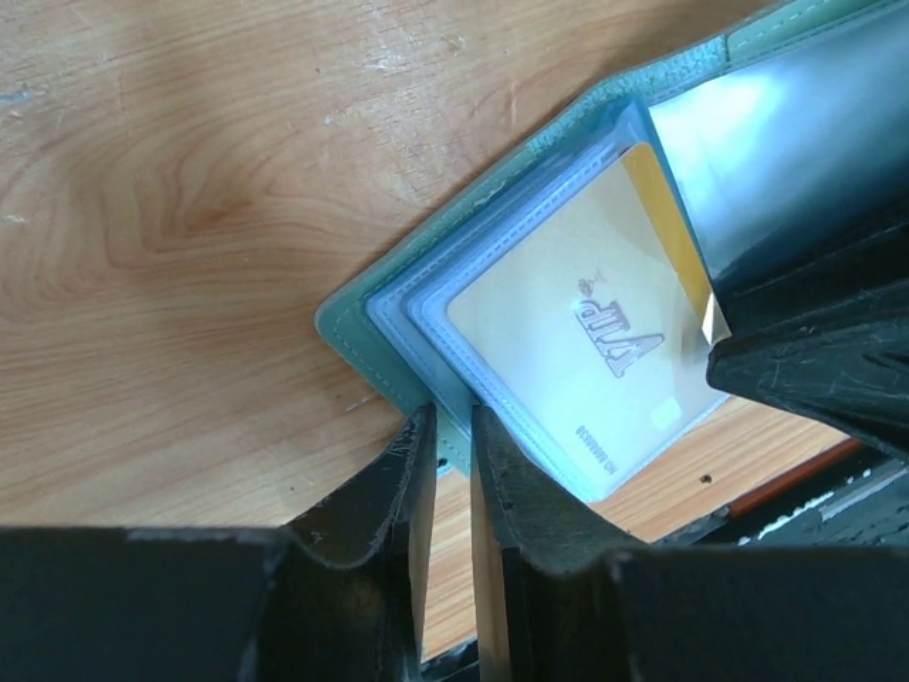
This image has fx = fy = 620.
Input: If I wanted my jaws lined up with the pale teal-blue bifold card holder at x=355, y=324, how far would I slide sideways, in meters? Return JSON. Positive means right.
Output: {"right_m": -0.020}
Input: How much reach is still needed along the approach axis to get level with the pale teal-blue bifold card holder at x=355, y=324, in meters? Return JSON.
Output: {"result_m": 0.006}
